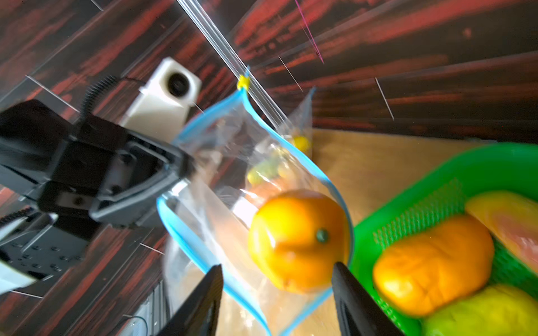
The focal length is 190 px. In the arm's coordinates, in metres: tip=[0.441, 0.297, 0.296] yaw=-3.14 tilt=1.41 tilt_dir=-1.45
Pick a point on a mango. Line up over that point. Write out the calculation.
Mango: at (297, 238)
Where the gripper would land: (304, 295)
Error right in the picture ≈ 0.010 m (measured in the arm's xy plane; from this camera angle, the point appears left of the landing spot)
Error up in the picture ≈ 0.020 m
Picture right, in the arm's axes = (cos(yaw), sin(yaw)) = (cos(-3.14), sin(-3.14)) = (-1.000, -0.002)
Picture up, in the arm's axes = (-sin(yaw), cos(yaw)) = (0.002, -1.000)
Move = error right × picture right + error up × picture up = 0.010 × (-1.000, -0.002) + 0.020 × (0.002, -1.000) = (-0.010, -0.020) m
Target = tip + move = (0.441, 0.297) + (-0.010, -0.020) = (0.431, 0.277) m
Distance to move = √((-0.010)² + (-0.020)²) = 0.022 m
Lined up before moving (within 0.02 m)? 0.022 ≥ 0.02, so no
